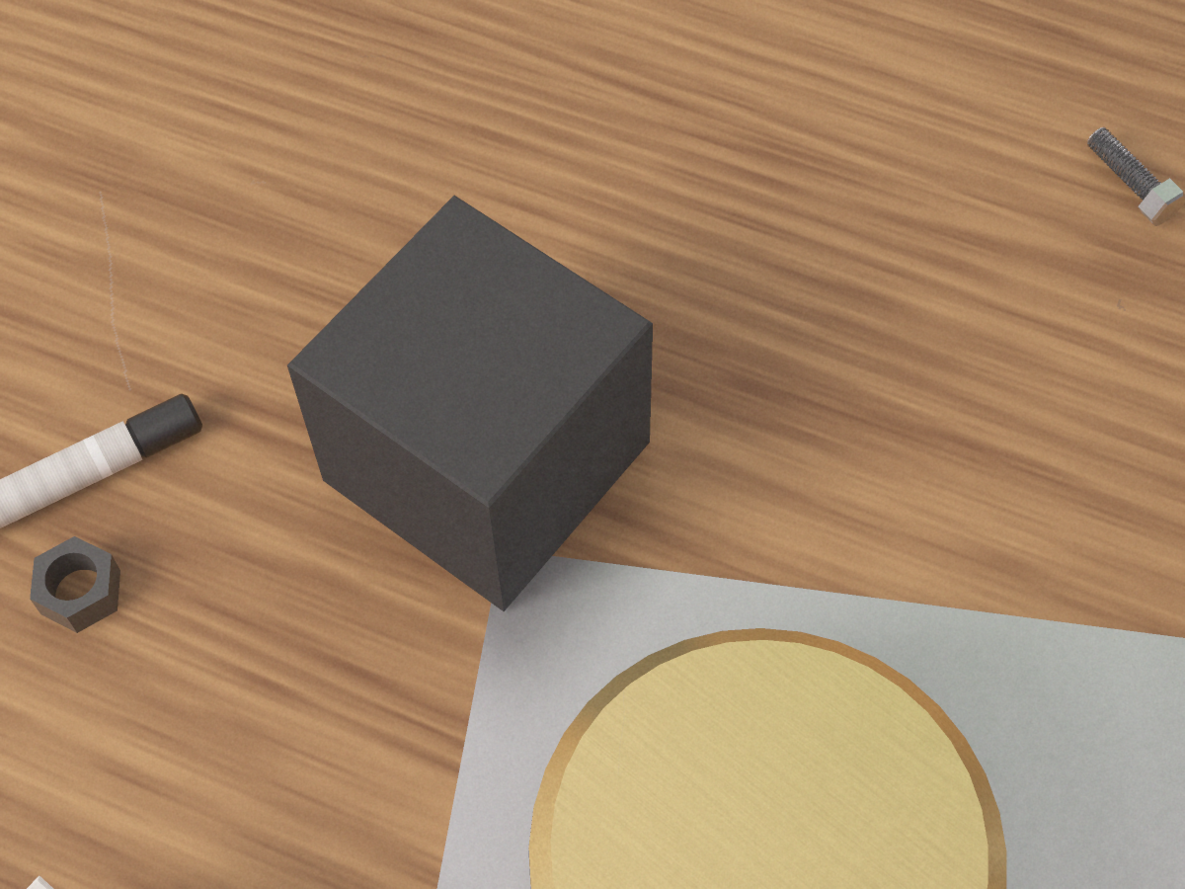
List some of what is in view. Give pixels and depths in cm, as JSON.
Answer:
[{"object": "block", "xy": [477, 399], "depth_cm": 35.5}]

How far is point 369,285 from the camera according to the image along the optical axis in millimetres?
367

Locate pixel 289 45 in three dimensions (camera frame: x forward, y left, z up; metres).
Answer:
(0.462, 0.075, 0.099)

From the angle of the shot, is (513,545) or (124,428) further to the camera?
(124,428)

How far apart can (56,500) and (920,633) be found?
18.5 centimetres

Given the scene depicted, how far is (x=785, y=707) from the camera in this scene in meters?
0.34

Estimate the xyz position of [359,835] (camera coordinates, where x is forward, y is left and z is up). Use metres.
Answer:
(0.368, 0.046, -0.077)

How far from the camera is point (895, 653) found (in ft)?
1.26

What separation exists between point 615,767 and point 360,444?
0.270 ft

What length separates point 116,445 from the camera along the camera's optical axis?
40.0 cm

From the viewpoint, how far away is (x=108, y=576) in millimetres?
386

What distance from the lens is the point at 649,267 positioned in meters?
0.43

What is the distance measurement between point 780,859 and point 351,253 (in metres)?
0.18

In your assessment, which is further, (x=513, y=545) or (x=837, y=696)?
(x=513, y=545)

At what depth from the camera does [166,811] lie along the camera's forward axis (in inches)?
14.60

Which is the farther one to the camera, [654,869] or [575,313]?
[575,313]

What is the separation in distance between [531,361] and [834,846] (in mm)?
107

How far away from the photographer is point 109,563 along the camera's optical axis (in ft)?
1.27
